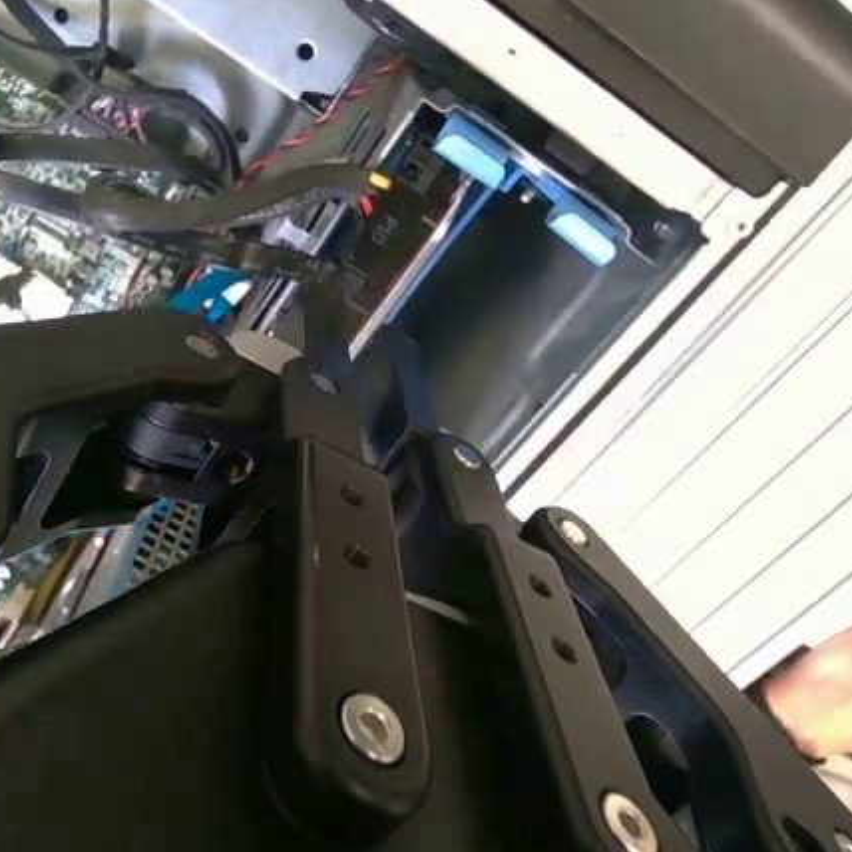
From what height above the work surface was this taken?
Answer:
It's 32.7 centimetres up.
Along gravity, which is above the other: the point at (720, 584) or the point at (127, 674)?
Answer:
It's the point at (127, 674).
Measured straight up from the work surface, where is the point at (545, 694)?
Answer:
It's 27.0 centimetres up.
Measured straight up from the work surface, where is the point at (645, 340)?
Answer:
Its height is 16.0 centimetres.
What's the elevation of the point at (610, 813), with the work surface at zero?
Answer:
Its height is 28.2 centimetres.
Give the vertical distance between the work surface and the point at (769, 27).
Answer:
Its height is 16.1 centimetres.
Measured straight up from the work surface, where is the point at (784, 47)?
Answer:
Its height is 16.1 centimetres.
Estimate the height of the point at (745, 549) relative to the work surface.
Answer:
Its height is 0.0 centimetres.
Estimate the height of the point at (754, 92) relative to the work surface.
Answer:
It's 16.3 centimetres up.
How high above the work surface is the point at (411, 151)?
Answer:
Its height is 14.4 centimetres.
